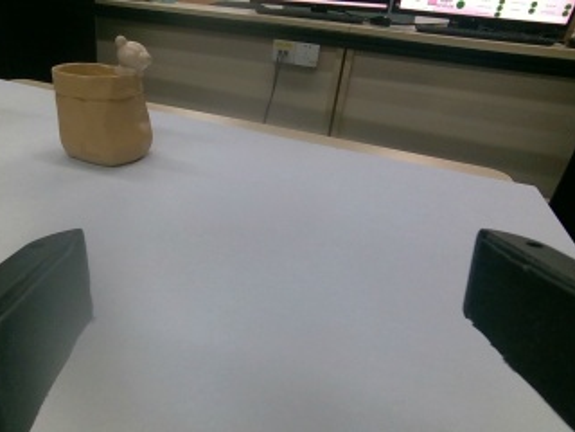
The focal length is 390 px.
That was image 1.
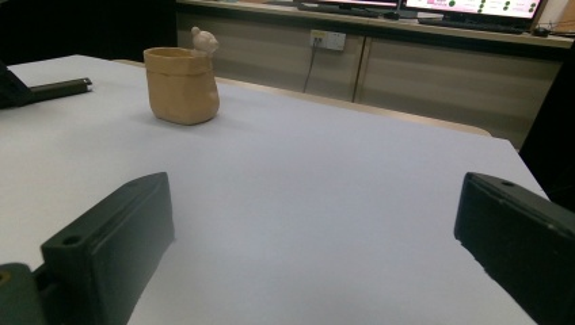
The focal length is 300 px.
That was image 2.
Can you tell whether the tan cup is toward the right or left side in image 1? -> Left.
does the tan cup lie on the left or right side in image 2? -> Left.
